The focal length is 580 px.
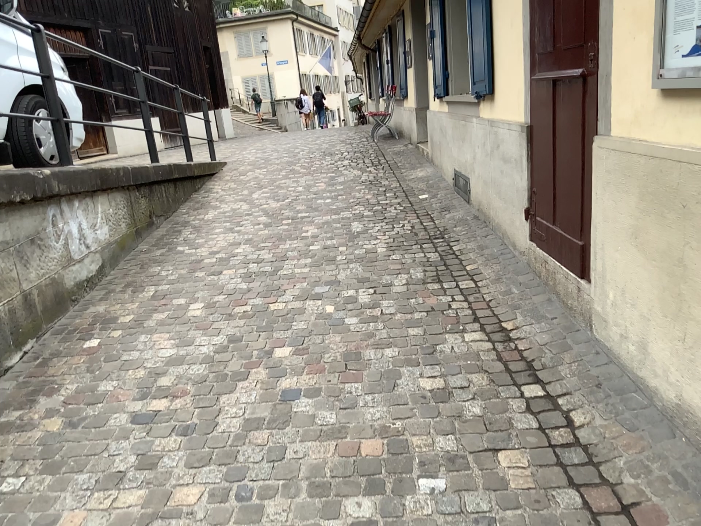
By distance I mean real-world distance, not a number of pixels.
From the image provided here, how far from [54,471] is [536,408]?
192 centimetres

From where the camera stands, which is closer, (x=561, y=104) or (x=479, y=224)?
(x=561, y=104)

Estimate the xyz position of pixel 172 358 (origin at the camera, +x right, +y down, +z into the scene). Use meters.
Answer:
(-0.92, 0.51, 3.10)

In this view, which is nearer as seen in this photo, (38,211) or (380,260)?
(38,211)

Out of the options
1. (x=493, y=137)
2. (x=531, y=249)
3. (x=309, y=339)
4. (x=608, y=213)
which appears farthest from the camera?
(x=493, y=137)

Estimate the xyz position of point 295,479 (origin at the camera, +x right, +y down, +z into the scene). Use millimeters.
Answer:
(-176, 779, 2096)

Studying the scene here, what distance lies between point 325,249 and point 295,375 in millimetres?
1916

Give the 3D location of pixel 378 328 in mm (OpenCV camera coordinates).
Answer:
(185, 362, 3213)

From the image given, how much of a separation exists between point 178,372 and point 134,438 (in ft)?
1.78

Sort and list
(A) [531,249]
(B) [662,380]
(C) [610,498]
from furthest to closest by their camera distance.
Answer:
(A) [531,249]
(B) [662,380]
(C) [610,498]

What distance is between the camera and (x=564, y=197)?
2.85 metres

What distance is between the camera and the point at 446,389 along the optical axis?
2.57m

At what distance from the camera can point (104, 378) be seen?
9.73ft

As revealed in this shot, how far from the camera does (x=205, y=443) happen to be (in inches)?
92.8

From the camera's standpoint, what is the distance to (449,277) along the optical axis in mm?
3789

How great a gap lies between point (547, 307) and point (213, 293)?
7.06 ft

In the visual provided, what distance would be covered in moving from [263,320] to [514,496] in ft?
6.28

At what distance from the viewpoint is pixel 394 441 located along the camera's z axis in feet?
7.39

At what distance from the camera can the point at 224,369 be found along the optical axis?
2928mm

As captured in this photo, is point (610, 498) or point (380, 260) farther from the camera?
point (380, 260)

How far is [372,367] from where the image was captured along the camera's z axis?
9.25ft

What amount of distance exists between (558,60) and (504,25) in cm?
106

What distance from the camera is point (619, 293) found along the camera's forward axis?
2383 millimetres
